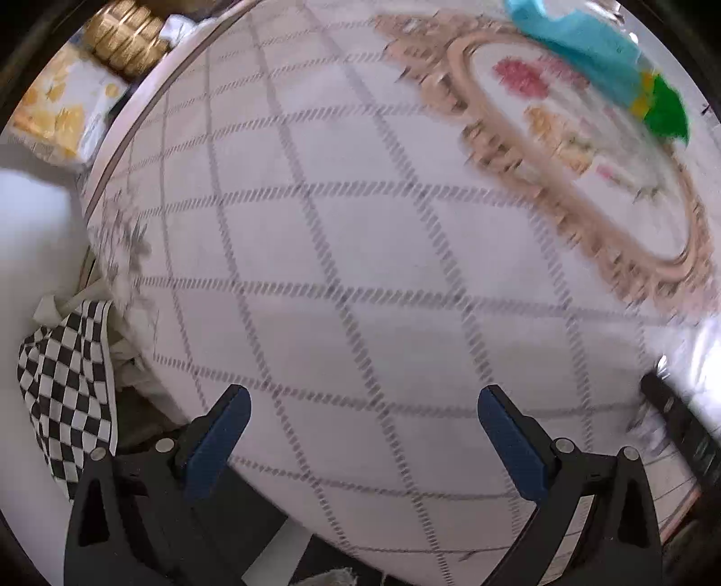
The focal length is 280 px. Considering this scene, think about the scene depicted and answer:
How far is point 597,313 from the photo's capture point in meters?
0.11

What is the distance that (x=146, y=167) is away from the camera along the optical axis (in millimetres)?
166

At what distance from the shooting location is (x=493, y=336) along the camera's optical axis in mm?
123

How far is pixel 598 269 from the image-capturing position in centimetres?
11.2

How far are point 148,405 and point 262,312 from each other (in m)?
0.68

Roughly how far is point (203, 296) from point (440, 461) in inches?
6.50

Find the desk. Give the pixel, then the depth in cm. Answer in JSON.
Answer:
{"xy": [360, 270], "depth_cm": 13.3}

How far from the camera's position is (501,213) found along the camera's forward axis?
12.2cm

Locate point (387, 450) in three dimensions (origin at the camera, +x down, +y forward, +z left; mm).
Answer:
(75, 130, -13)

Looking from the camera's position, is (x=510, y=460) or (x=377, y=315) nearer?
(x=510, y=460)

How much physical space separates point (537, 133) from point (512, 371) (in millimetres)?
139

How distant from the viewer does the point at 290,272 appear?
0.457ft

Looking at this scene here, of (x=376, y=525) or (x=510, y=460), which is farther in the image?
(x=376, y=525)

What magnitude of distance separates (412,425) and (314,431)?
52 millimetres

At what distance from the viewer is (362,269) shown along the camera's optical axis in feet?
0.44

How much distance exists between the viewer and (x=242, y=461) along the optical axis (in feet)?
0.48

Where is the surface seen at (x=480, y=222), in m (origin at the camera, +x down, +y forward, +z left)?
(-0.041, 0.124, -0.058)

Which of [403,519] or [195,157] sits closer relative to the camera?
[403,519]
